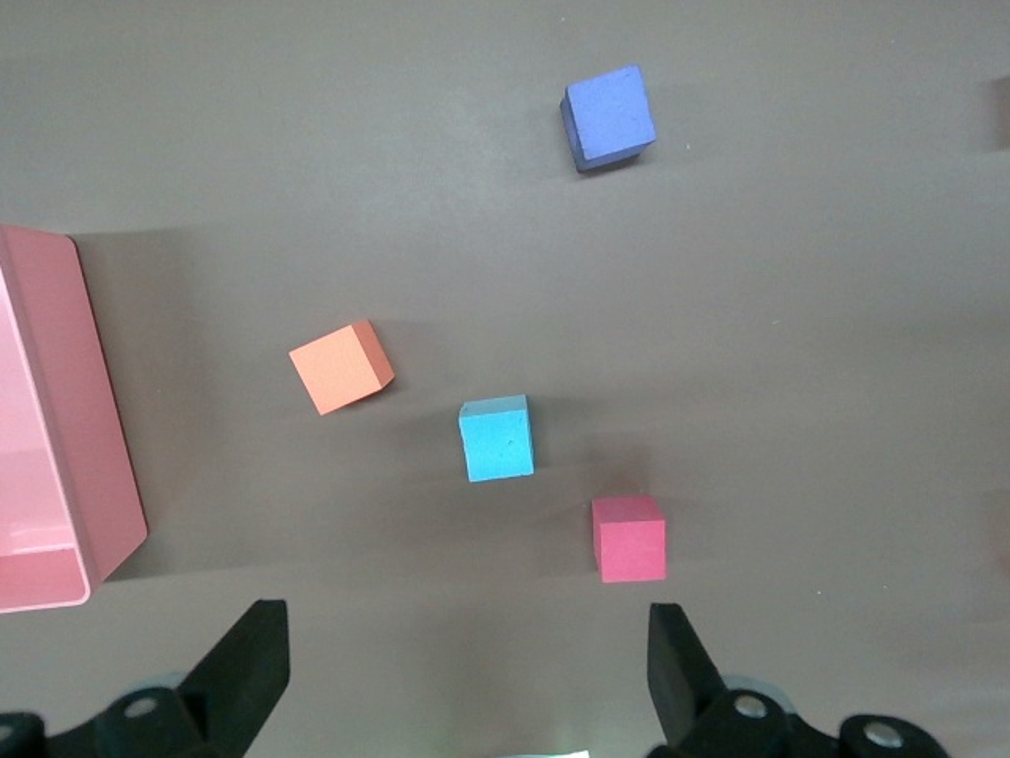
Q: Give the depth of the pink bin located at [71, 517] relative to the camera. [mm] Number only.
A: 503
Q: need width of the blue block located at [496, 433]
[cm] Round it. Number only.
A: 6
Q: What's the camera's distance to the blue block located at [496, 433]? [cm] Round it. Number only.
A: 52
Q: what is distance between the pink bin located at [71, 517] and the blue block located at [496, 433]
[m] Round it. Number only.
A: 0.36
